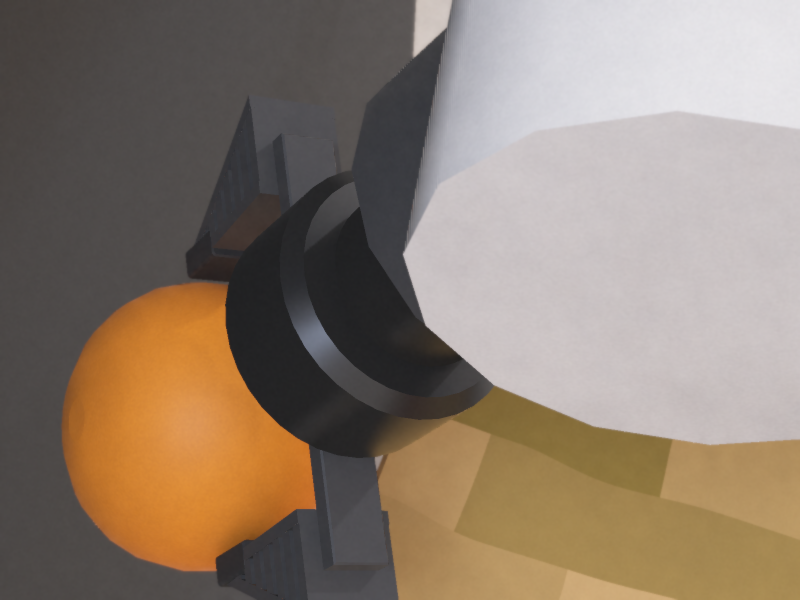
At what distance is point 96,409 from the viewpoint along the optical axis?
0.48m

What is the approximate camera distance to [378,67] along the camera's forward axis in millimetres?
1079

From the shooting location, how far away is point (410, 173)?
0.36 metres

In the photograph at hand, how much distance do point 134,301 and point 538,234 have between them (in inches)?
8.53

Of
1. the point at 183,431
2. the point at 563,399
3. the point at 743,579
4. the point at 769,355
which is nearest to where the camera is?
the point at 769,355

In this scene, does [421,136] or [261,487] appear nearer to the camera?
[421,136]

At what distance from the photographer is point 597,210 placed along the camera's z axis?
11.64 inches

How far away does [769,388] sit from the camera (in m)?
0.33

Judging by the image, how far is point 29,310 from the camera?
631 mm

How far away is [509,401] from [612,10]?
0.36 m

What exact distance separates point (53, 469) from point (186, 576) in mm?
289

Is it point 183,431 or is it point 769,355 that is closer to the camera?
point 769,355

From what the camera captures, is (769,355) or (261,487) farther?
(261,487)

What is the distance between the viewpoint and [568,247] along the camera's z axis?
30.6 cm

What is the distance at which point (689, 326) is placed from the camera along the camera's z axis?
0.32m

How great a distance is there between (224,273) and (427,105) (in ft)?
0.55

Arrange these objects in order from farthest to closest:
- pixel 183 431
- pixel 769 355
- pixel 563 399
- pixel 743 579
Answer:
pixel 743 579
pixel 183 431
pixel 563 399
pixel 769 355

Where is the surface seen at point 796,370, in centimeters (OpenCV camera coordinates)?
(7.0, 1.2, 32.6)

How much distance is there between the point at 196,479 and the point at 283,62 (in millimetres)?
425

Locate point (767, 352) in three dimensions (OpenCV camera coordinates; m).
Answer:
(0.064, 0.009, 0.323)

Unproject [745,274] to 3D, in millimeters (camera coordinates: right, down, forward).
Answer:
(57, -4, 304)

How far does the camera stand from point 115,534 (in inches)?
19.24
